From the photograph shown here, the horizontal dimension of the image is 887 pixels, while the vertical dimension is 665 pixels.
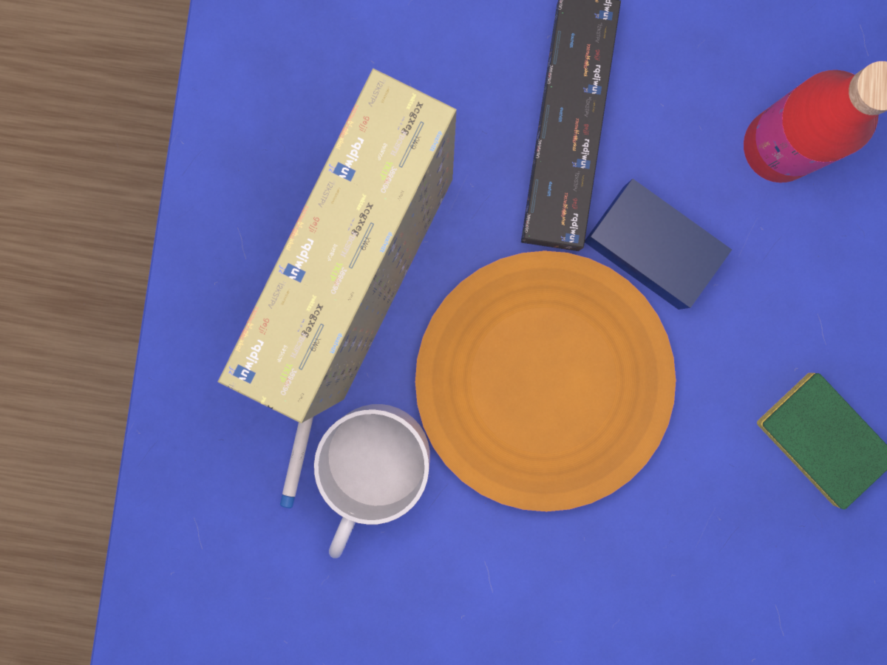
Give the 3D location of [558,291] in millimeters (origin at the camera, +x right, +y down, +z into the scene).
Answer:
(90, -32, 992)

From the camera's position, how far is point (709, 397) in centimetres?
100.1

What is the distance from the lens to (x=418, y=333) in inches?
39.43

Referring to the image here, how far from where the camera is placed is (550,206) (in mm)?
962

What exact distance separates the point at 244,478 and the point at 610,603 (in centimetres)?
30.7

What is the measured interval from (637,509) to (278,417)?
0.965ft

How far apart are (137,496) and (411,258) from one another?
289 millimetres

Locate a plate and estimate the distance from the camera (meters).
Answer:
[545,380], 0.997 meters

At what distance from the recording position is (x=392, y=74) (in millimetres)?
1003

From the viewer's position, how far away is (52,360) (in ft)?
6.384

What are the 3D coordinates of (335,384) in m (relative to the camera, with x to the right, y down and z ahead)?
(-0.070, 0.034, 0.816)

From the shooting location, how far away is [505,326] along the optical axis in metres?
0.998

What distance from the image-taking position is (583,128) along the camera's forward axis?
3.159 ft

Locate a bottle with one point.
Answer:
[817, 123]

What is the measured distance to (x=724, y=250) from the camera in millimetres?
953

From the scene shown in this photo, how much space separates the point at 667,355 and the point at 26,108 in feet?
4.335

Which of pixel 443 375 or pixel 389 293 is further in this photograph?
pixel 443 375

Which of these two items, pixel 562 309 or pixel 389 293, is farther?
pixel 562 309

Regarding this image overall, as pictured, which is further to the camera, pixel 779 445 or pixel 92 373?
pixel 92 373
